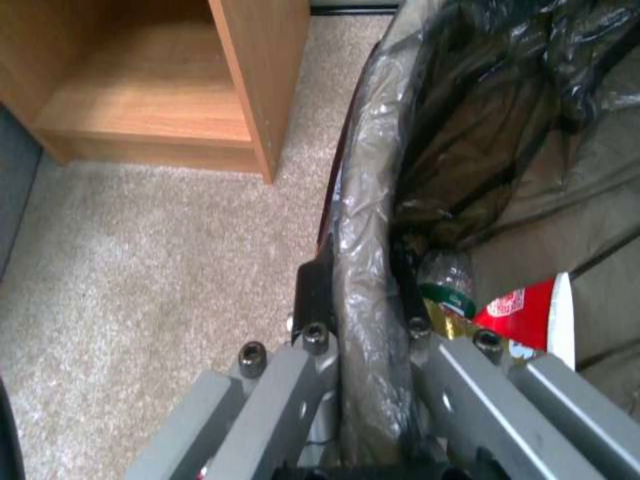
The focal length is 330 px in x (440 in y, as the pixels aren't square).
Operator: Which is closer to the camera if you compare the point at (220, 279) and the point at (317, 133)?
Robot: The point at (220, 279), I think.
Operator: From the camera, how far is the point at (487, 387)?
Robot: Somewhere near 3.0in.
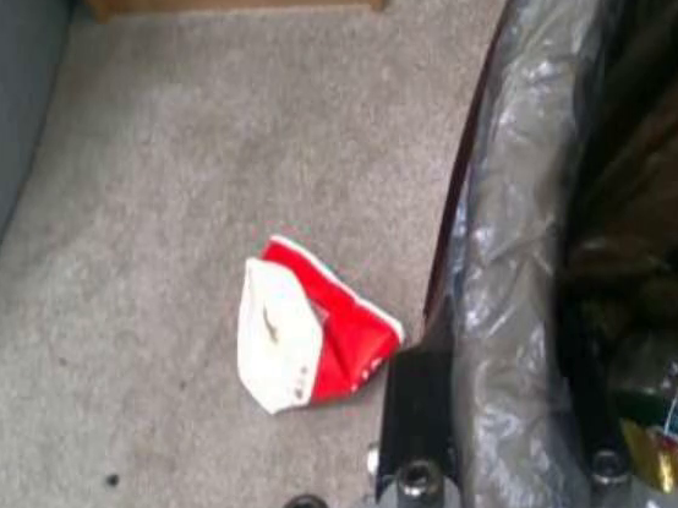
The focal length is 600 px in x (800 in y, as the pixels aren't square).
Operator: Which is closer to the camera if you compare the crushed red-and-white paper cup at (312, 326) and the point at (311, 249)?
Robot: The crushed red-and-white paper cup at (312, 326), I think.
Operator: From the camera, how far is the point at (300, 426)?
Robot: Somewhere near 19.7in.
